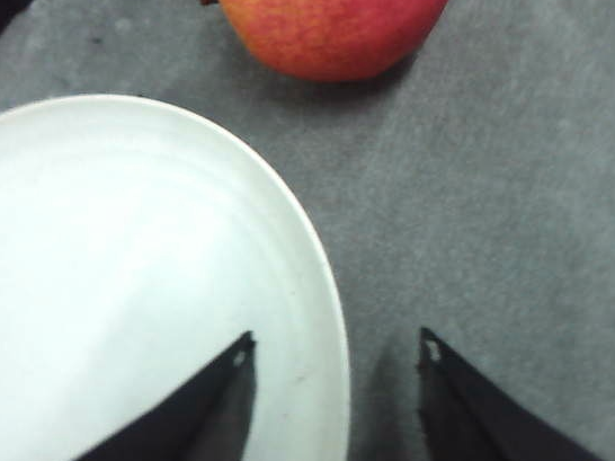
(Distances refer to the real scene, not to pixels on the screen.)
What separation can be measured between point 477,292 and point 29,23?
241 mm

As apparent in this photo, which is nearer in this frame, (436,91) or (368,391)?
(368,391)

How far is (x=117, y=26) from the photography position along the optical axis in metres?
0.237

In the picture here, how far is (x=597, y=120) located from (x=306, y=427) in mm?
134

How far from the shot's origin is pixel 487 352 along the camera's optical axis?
0.147 meters

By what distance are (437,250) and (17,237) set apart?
15.6 centimetres

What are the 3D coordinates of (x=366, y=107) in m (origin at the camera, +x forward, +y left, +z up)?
(0.187, -0.022, 0.045)

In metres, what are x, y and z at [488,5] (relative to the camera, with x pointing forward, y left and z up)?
(0.190, -0.069, 0.086)

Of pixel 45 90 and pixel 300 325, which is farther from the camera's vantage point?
pixel 45 90

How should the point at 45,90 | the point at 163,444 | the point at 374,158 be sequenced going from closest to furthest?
the point at 163,444 → the point at 374,158 → the point at 45,90

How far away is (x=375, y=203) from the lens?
17.2 centimetres

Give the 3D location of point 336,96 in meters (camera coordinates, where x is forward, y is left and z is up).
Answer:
(0.192, -0.011, 0.051)

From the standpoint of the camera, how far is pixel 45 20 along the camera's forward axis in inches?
9.90

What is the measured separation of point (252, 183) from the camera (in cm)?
17.4

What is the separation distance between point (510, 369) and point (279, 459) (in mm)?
70

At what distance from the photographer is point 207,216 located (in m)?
0.185

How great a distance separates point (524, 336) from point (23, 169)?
0.190m

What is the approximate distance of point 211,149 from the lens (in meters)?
0.184

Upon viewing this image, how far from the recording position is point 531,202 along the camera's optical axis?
0.159 meters

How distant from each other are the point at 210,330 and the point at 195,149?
0.066 meters

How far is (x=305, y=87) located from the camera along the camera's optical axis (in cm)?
19.7

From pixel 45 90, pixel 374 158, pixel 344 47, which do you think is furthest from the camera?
pixel 45 90

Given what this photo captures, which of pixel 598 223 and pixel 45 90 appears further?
pixel 45 90
